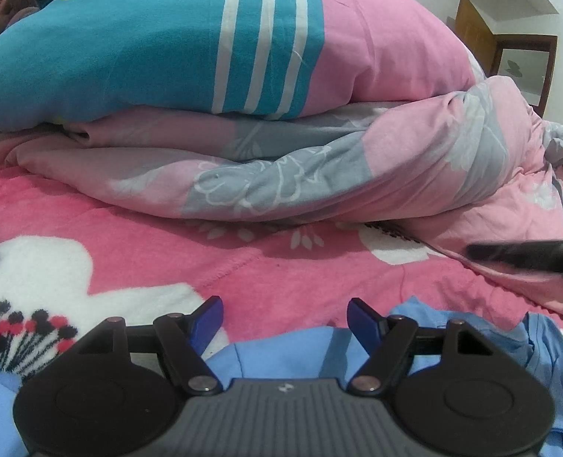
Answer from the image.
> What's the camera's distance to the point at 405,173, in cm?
21.1 centimeters
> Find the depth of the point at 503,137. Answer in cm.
27.6 centimeters
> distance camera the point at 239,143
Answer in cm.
20.7 centimeters
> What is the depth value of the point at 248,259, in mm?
193 millimeters
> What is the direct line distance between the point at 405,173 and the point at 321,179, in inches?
3.1 inches
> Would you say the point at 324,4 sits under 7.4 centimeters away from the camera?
no
